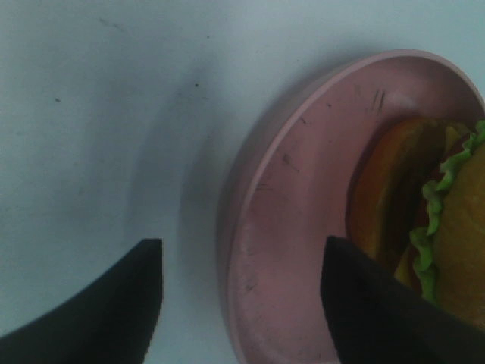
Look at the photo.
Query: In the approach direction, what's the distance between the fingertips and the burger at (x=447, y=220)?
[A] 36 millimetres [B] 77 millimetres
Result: A
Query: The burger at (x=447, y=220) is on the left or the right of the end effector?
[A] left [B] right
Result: B
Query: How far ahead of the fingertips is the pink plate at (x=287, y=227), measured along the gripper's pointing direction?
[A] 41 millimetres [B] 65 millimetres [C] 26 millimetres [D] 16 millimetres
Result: B
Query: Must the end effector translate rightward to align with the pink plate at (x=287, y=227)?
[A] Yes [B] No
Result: A
